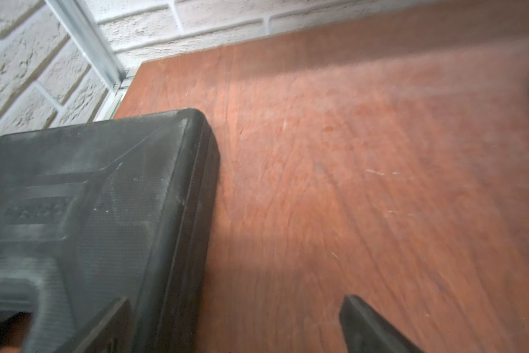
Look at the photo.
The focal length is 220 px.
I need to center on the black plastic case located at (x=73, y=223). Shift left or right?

Left.

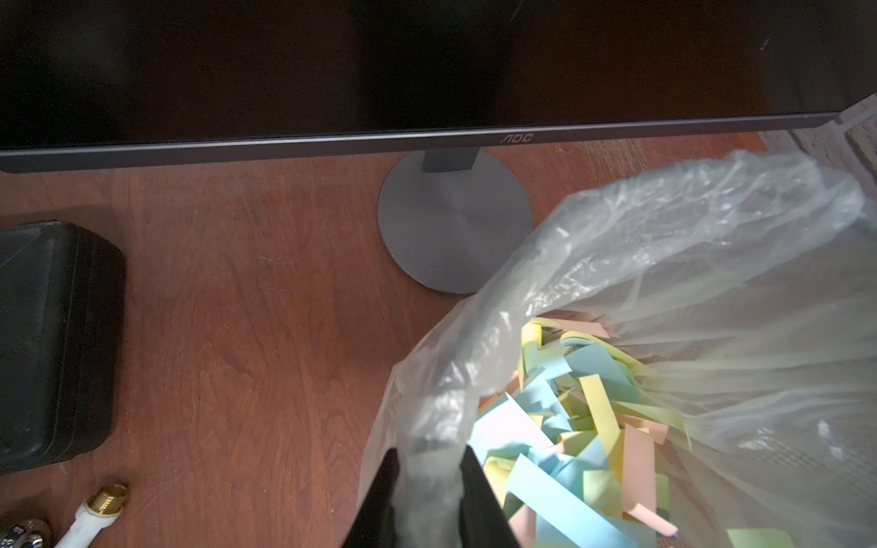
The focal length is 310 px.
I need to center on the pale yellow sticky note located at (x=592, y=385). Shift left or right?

Right.

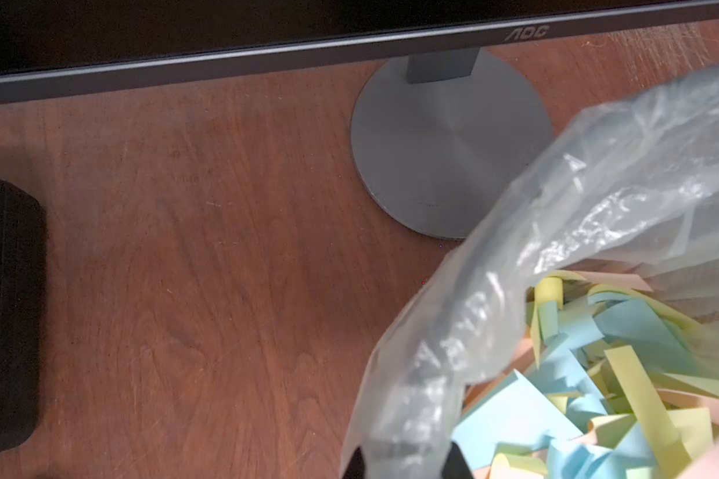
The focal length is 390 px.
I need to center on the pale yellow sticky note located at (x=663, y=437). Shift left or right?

Right.

